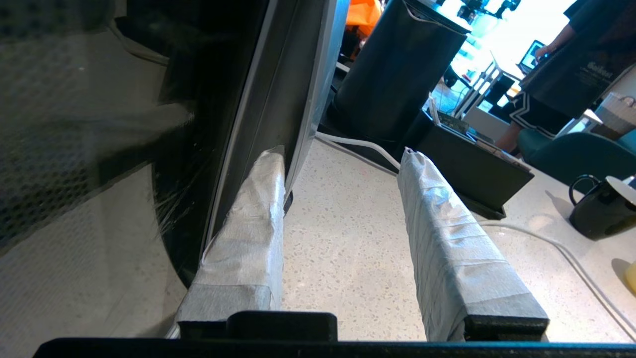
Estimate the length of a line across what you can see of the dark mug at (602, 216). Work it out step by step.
Actual span ≈ 10.2 cm
Opposite edges: (602, 180), (602, 237)
Span in pixels = 237 - 180 = 57 px
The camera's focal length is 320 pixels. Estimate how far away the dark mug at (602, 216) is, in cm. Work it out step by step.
Depth = focal length × actual span / span in pixels = 320 × 10.2 / 57 = 57.3 cm
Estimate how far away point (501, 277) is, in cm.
7.9
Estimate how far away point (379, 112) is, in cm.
47.7
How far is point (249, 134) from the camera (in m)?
0.141
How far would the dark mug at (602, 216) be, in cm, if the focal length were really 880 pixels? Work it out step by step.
Depth = focal length × actual span / span in pixels = 880 × 10.2 / 57 = 157.5 cm
